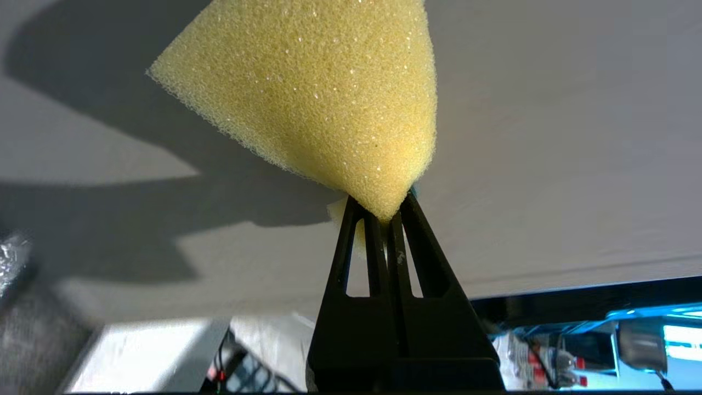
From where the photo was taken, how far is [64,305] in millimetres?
253

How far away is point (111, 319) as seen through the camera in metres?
0.274

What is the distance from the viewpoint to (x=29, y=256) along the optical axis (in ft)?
0.787

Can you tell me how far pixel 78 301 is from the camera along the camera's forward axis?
0.851ft

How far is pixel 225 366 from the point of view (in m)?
0.349

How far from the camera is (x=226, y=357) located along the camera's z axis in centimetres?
35.2
